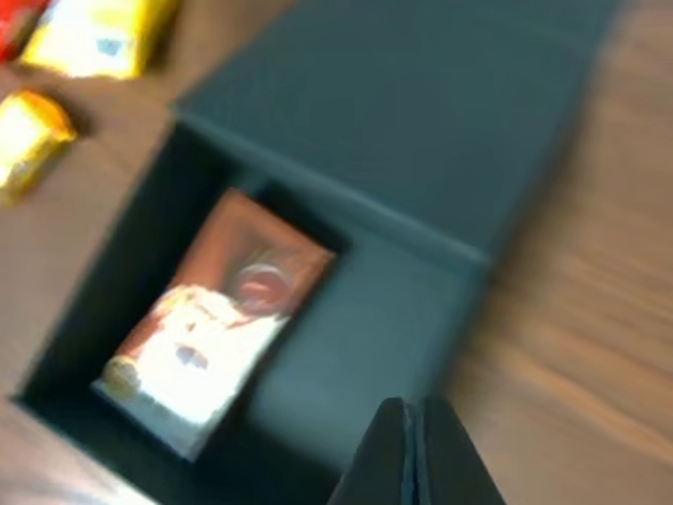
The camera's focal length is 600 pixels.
Prompt: Camera distance of the point at (13,235)? Tell me briefly.
Response: Looks like 46.7 centimetres.

Prompt: Find the depth of the point at (672,450). Tell me briefly.
Response: Roughly 32.0 centimetres from the viewpoint.

Prompt: Estimate depth: the point at (146,444). Answer in a sentence.
Response: It's 38.0 centimetres away.

Prompt: Length of the straight line joining the point at (516,500) and the point at (13,235)? Tell me briefly.
Response: 39.2 centimetres or so.

Prompt: What is the true 3D distance from the point at (516,426) to the point at (409,319)? Answer in a sentence.
Response: It's about 8.9 centimetres.

Prompt: Could you check if the point at (82,209) is closer to the camera than 60 centimetres?
Response: Yes.

Prompt: Range to the point at (516,426)? Answer in a sentence.
Response: I'd estimate 34.6 centimetres.

Prompt: The point at (516,500) — depth? Tell me briefly.
Response: Estimated at 34.0 centimetres.

